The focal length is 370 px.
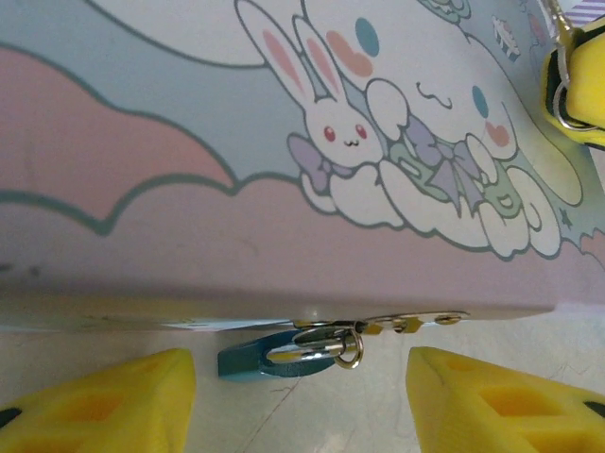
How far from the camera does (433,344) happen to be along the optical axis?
161 millimetres

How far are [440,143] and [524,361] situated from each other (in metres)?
0.182

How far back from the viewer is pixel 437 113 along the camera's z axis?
0.232ft

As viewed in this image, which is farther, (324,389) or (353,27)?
(324,389)

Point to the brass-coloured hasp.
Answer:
(411,323)

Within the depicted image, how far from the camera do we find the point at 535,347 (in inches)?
8.18

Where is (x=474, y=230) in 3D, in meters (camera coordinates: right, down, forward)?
(0.032, 0.001, 0.066)

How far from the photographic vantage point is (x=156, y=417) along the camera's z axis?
70mm

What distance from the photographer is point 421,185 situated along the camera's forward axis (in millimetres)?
61

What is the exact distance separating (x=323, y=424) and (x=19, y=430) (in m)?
0.087

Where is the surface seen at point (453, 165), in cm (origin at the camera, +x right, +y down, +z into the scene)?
(2.9, -1.2, 6.9)

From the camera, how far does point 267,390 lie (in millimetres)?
112

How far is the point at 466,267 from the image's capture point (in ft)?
0.202

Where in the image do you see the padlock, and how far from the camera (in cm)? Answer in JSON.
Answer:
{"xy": [269, 359], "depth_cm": 8.9}

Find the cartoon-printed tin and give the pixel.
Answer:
[236,189]

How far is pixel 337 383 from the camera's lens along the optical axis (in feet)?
0.418

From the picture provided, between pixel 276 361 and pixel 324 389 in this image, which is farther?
pixel 324 389

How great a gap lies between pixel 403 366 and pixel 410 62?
0.117m

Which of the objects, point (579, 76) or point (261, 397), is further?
point (261, 397)

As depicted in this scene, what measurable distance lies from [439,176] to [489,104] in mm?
33
